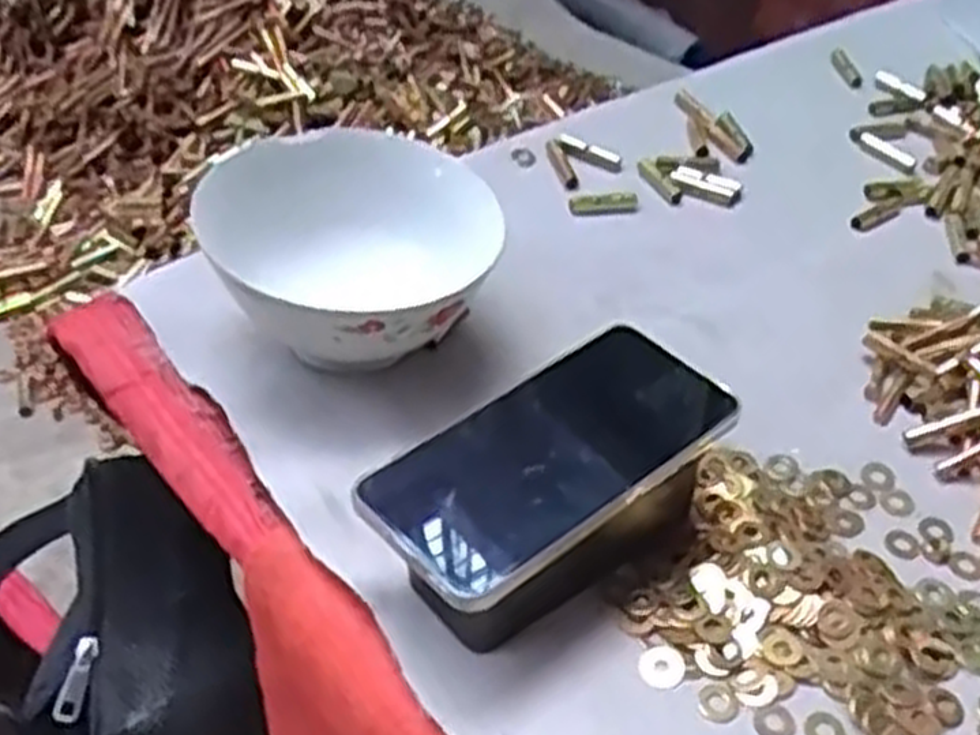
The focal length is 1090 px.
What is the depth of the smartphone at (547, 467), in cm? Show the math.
Edges: (402, 558), (679, 357)
True span parallel to the image plane ≈ 14.4 cm
Apparent span = sqrt((679 - 402)^2 + (558 - 357)^2) = 342 px
Depth = focal length * true span / apparent span = 1090 * 14.4 / 342 = 45.9 cm
